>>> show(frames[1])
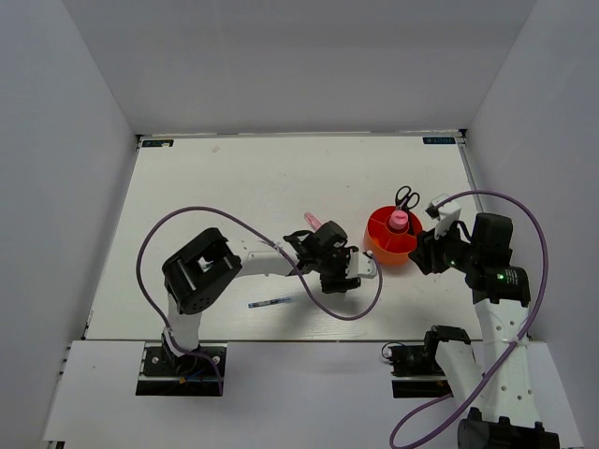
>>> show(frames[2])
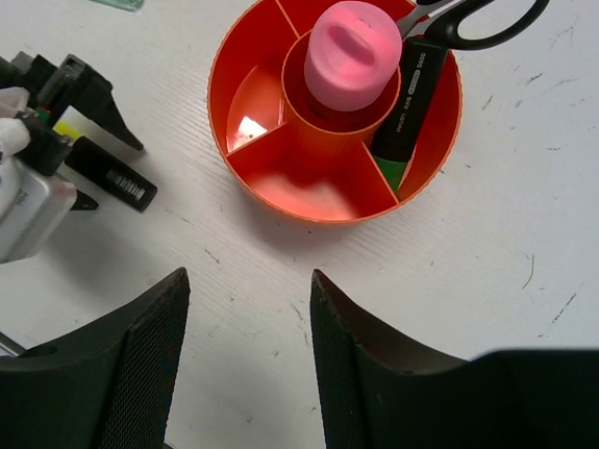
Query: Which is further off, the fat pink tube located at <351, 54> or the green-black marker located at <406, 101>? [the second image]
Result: The green-black marker.
